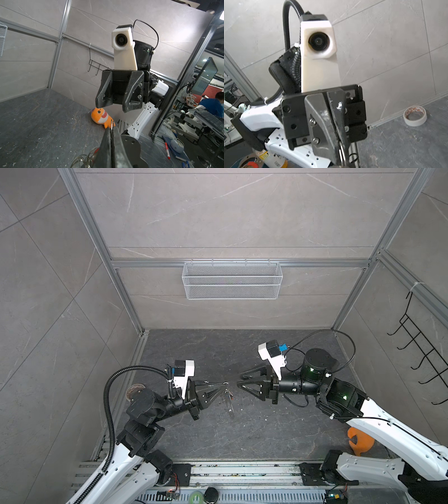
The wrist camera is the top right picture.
the pale tape roll at [415, 116] width (real):
4in
